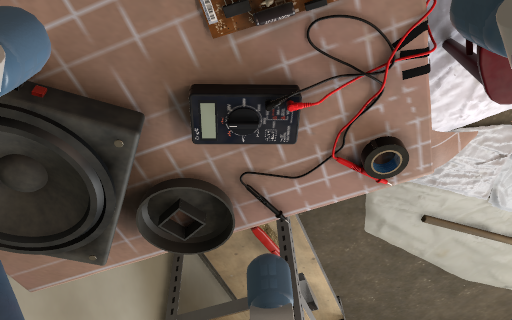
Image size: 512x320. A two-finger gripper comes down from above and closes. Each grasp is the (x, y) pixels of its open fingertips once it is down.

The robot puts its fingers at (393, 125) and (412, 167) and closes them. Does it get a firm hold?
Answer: No

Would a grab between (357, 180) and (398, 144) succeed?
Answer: No

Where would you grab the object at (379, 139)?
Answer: [[355, 154], [410, 158]]

